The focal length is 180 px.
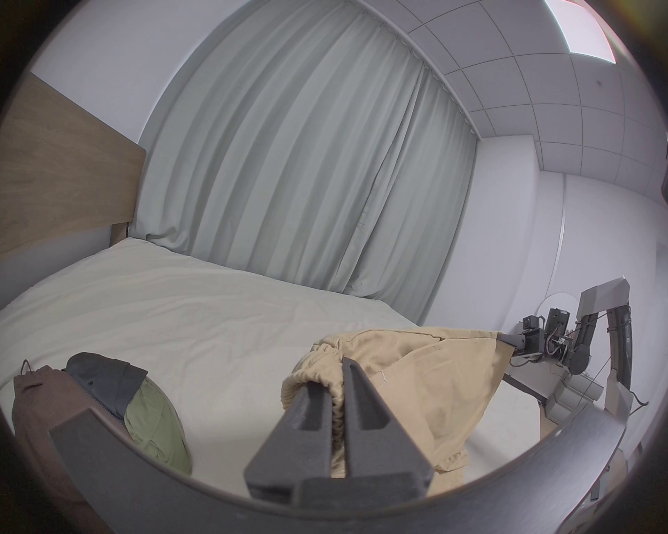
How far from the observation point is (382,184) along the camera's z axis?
1.250 meters

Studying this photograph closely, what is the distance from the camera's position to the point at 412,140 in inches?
50.65

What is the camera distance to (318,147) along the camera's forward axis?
100.9 centimetres

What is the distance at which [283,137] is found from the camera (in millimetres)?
893

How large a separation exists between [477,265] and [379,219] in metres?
1.266

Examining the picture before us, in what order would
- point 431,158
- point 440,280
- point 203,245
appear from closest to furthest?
point 203,245 → point 431,158 → point 440,280

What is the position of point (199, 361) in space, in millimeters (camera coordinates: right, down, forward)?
(-292, 205, 308)

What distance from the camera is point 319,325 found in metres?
0.731

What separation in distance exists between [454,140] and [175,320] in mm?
2643

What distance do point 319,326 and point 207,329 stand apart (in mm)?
428

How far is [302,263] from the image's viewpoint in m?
1.211

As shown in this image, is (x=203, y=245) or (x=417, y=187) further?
(x=417, y=187)

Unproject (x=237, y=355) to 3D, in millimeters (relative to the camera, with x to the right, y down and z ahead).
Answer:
(-237, 217, 384)

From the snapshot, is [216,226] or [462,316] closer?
[216,226]

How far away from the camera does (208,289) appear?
24.49 inches

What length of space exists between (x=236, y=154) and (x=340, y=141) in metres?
0.673

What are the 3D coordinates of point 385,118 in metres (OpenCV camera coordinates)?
(0.411, -1.181, 1.139)

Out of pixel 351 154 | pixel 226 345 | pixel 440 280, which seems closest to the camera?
pixel 226 345

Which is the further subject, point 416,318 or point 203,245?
point 416,318

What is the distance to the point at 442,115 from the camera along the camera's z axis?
53.48 inches

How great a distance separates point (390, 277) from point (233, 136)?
158.6 centimetres

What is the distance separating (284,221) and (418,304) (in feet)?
5.432

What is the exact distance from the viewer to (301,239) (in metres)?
1.170
